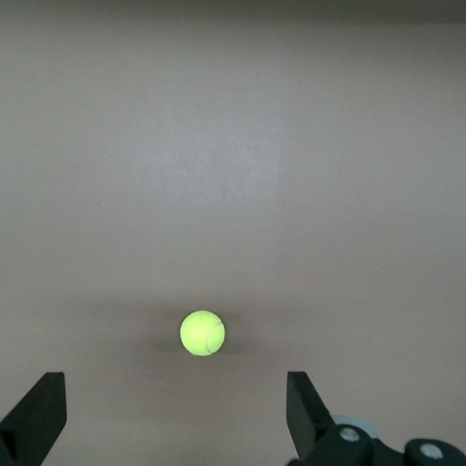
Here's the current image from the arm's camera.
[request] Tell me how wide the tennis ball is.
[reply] About 0.06 m.
